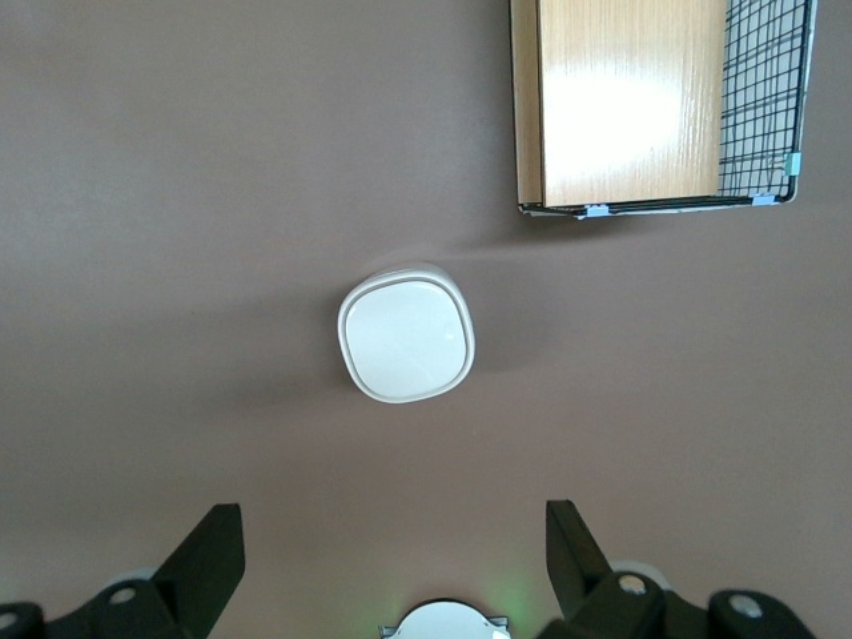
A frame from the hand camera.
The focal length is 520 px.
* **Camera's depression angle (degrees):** 78
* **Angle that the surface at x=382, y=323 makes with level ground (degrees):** 1
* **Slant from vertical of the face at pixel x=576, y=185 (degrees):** 89
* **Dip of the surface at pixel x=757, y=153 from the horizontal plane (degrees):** 89
